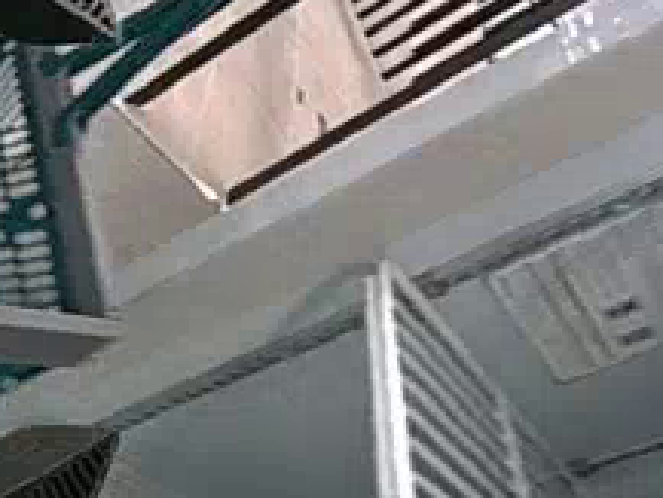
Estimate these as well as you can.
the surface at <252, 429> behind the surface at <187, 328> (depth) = 3 in
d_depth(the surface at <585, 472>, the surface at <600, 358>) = 4 in
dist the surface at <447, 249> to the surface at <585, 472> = 12 in
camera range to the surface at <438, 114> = 13 in
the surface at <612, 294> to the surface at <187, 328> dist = 11 in
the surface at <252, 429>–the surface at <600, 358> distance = 10 in
